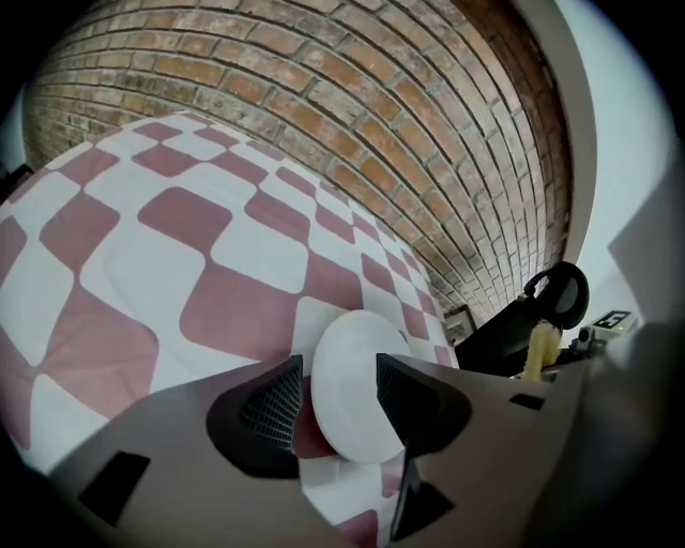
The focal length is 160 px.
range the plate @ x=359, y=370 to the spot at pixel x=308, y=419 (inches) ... 3
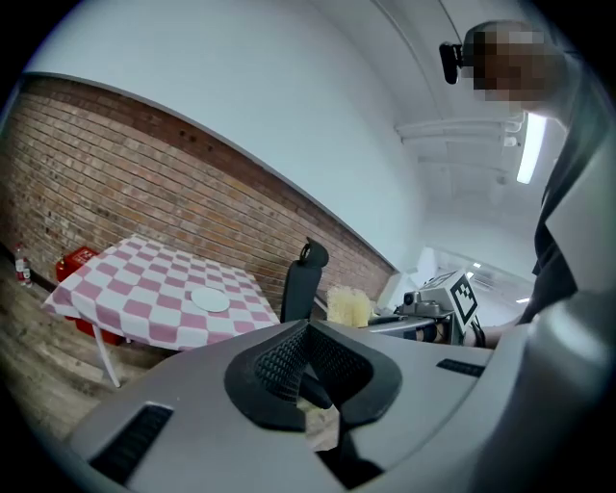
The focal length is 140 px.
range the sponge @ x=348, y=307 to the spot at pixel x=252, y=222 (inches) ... 36
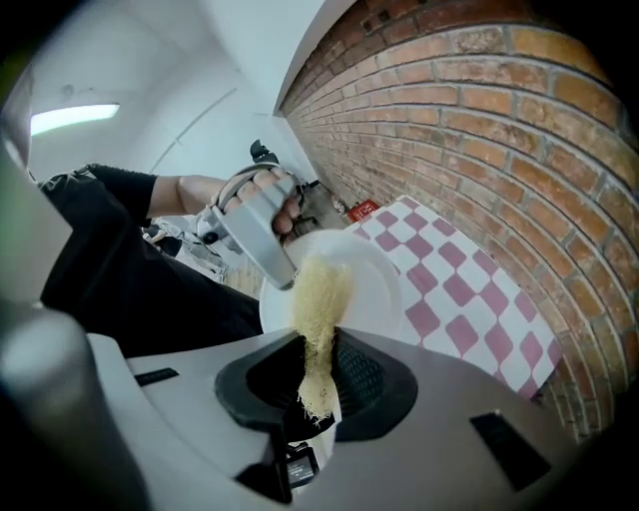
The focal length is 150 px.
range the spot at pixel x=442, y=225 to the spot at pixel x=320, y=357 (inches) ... 23
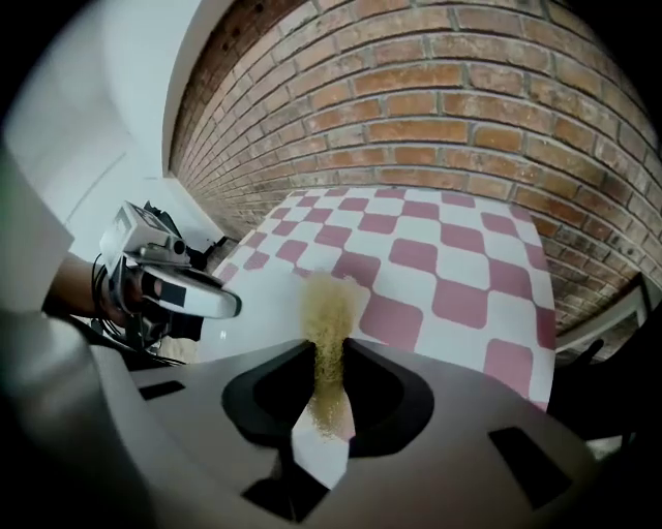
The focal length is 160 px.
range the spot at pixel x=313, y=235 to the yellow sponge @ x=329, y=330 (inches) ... 12
